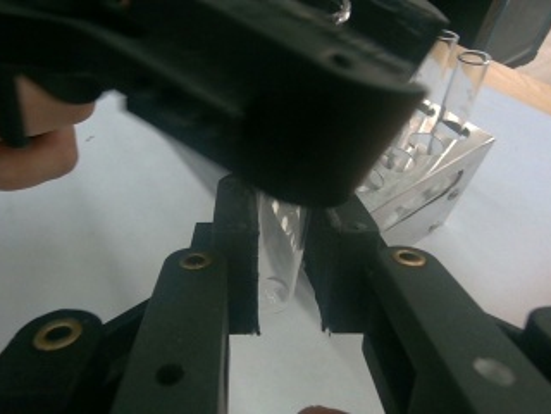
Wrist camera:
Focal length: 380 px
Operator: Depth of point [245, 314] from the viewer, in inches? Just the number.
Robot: 3.8
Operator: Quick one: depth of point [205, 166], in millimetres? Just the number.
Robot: 290
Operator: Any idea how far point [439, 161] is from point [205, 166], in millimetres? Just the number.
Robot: 168
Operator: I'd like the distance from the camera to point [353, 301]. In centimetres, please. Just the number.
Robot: 9.9
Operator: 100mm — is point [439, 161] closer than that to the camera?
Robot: No.
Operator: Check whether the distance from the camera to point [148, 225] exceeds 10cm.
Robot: Yes.
